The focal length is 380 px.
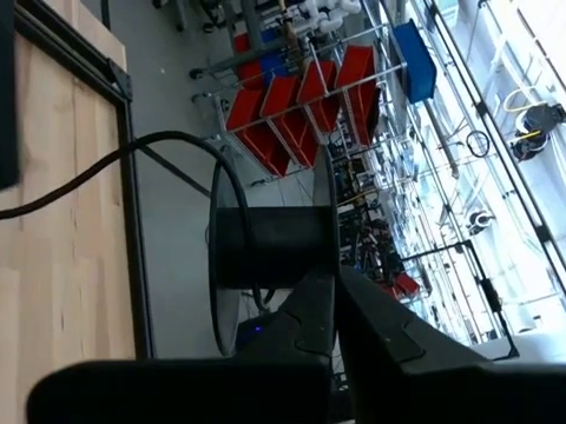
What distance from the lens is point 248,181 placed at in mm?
4028

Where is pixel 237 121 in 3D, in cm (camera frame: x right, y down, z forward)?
(-37.9, -75.6, 322.3)

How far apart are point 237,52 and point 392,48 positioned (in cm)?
139.9

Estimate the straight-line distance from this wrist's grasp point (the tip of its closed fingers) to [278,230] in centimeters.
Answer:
2.3

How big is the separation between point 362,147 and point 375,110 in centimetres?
46.8

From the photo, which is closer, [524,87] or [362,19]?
[362,19]

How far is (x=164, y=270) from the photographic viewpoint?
2145 mm

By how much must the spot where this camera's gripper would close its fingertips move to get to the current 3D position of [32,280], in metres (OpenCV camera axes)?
(-0.298, 0.059, 0.331)

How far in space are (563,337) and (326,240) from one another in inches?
165.08

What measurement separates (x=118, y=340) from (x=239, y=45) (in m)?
3.48

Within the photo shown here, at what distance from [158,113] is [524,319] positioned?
372.1cm

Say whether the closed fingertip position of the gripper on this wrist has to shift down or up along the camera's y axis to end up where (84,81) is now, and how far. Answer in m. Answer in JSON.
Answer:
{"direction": "up", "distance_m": 0.235}

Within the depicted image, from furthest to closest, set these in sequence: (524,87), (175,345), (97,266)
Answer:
(524,87) → (175,345) → (97,266)

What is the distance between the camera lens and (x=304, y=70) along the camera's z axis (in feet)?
10.65

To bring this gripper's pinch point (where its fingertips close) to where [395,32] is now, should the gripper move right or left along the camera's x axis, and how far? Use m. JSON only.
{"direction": "right", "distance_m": 0.880}

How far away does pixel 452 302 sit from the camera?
3930 mm

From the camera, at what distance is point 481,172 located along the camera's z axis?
13.314ft

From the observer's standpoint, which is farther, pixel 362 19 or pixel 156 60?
pixel 362 19

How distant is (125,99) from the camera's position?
0.72 meters

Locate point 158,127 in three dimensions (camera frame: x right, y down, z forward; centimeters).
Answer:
(-82.1, -55.8, 255.7)

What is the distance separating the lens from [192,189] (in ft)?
9.12

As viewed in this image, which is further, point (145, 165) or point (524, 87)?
point (524, 87)

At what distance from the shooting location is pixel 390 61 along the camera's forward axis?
3.08 meters

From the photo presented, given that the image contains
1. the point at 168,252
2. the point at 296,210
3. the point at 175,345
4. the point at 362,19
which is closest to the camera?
the point at 296,210

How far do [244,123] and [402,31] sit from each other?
4.802 ft

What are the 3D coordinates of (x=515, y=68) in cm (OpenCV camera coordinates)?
(233.8, -144.0, 371.4)

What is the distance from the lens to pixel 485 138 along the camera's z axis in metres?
3.84
